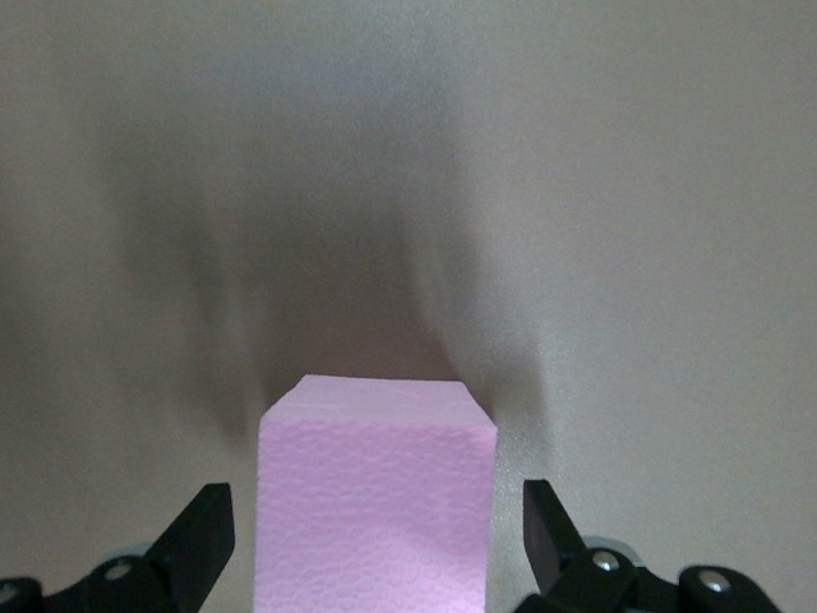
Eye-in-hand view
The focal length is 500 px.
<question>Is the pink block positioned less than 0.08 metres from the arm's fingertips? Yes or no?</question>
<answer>Yes.</answer>
